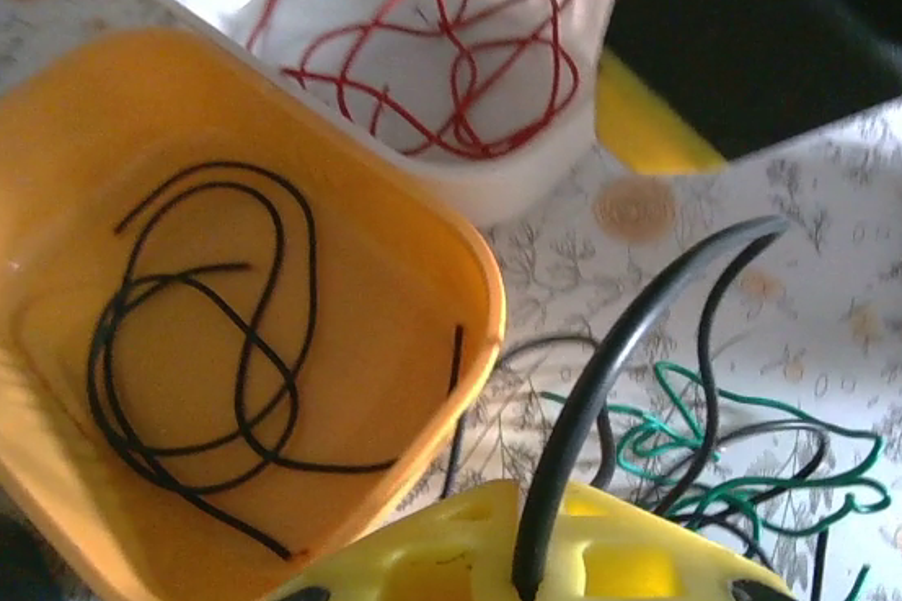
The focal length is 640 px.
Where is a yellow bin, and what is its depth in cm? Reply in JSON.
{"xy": [137, 108], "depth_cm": 29.2}
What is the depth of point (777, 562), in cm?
23.9
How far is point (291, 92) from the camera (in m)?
0.262
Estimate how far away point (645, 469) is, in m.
0.256
